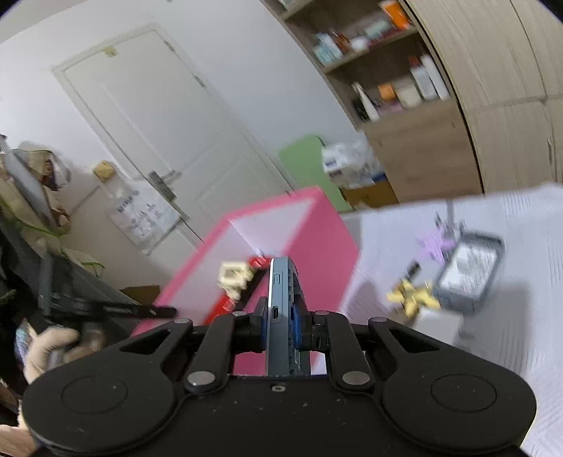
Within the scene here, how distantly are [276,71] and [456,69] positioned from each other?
106.8 cm

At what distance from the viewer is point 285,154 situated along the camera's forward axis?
5.851 feet

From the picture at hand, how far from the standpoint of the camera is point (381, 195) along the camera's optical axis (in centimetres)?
135.6

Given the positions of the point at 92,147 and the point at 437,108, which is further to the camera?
the point at 92,147

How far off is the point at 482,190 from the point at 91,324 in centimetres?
134.4

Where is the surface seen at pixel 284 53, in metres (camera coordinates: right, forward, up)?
(0.046, 1.232, 1.072)

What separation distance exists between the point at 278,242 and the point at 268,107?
1462 millimetres

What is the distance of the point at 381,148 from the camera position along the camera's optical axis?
1.074m

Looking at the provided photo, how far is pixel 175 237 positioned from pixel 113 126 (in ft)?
2.473

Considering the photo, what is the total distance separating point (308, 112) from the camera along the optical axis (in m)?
1.485

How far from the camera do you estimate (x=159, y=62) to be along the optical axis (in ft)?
4.409

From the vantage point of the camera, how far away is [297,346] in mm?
95

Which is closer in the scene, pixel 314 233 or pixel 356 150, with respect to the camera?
pixel 314 233

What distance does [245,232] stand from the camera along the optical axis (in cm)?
43.9

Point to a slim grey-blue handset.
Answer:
(282,299)

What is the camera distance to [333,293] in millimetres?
293

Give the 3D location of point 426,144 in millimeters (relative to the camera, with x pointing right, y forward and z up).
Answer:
(634, 924, 401)

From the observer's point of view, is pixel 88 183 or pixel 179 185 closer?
pixel 88 183
